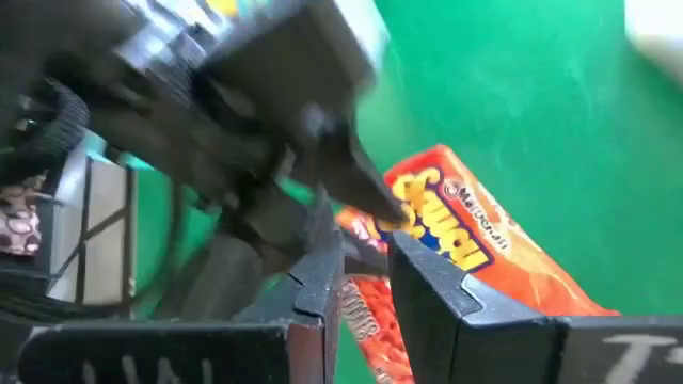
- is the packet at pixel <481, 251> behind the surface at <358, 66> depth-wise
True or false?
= true
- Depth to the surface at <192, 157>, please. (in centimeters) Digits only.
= 12.9
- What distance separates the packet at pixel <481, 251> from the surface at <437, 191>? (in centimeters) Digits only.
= 4.1
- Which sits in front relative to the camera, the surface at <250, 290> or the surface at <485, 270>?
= surface at <250, 290>
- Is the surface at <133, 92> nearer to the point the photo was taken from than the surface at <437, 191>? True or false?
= true
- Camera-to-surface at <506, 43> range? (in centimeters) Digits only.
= 25.2
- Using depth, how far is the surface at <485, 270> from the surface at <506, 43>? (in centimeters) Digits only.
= 17.5
